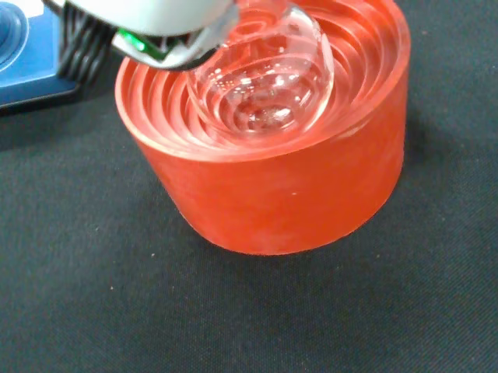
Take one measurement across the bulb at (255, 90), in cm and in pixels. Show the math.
Physical span ~ 4.6 cm
Edge pixels: (225, 135), (308, 15)
Span in pixels = sqrt((308 - 225)**2 + (135 - 15)**2) = 146 px
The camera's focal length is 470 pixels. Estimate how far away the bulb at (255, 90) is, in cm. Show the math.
Depth = focal length * physical span / span in pixels = 470 * 4.6 / 146 = 14.8 cm
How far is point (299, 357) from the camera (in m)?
0.140
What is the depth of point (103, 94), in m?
0.240
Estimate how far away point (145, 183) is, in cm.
19.6
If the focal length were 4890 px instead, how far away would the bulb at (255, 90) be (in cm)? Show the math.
Depth = focal length * physical span / span in pixels = 4890 * 4.6 / 146 = 154.1 cm
